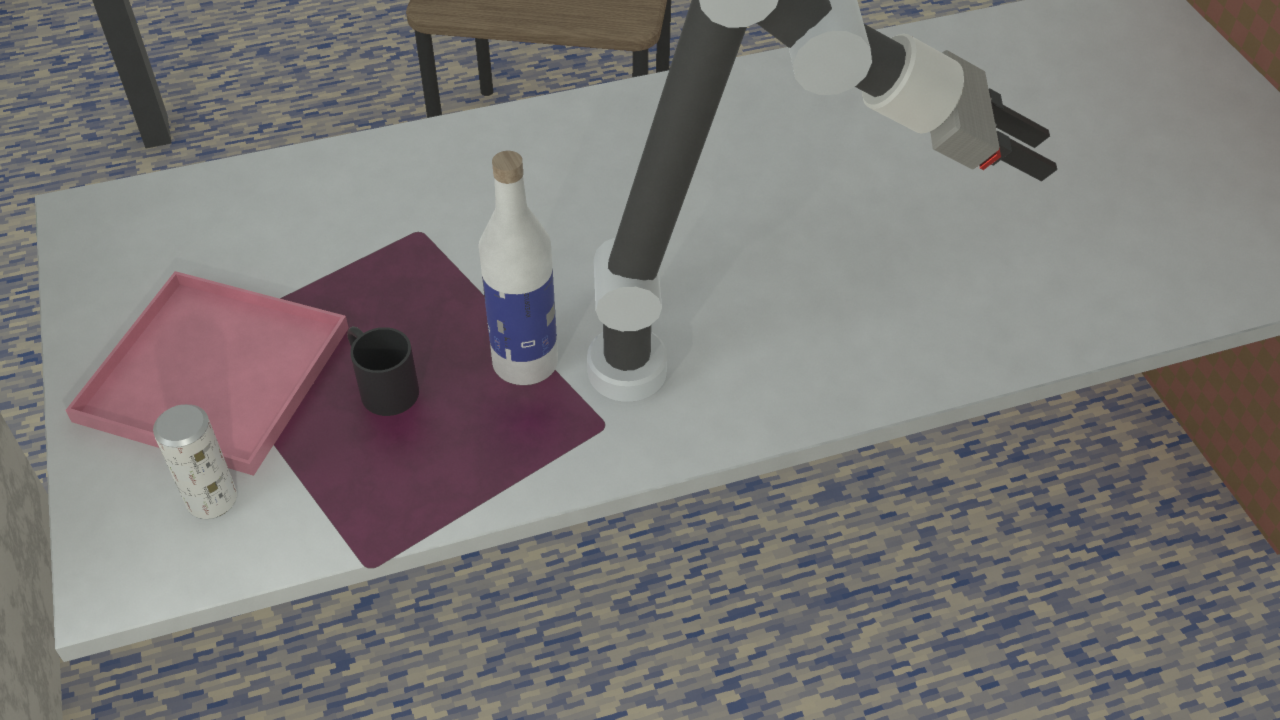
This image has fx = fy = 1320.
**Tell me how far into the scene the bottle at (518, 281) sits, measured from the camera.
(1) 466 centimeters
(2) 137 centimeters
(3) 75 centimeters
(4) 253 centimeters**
2

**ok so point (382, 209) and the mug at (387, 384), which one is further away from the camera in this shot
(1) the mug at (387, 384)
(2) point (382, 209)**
2

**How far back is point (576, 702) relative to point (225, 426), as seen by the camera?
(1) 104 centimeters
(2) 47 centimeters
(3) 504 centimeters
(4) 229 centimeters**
2

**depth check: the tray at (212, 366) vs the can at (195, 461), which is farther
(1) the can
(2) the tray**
2

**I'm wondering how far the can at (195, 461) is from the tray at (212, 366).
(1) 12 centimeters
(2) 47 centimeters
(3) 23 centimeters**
3

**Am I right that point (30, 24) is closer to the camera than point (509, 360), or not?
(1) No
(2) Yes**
1

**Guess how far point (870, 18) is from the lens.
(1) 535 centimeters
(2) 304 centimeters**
2

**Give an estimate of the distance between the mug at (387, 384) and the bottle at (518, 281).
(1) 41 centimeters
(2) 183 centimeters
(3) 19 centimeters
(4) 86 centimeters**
3

